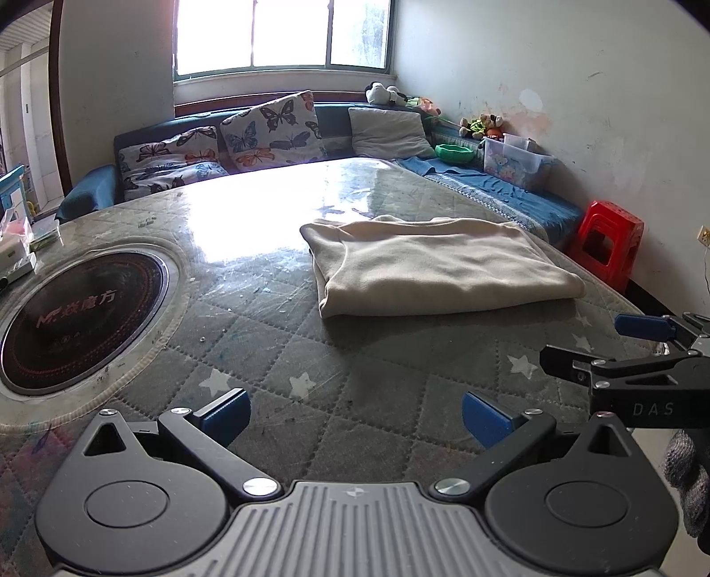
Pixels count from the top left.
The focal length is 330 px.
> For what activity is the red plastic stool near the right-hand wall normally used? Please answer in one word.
Sitting
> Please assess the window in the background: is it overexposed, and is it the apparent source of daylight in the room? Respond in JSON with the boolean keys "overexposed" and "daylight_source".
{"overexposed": true, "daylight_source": true}
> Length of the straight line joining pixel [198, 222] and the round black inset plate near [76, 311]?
Estimated: 206 millimetres.
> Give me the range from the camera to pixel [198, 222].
Around 395 millimetres.
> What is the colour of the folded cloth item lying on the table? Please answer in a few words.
Cream or light beige
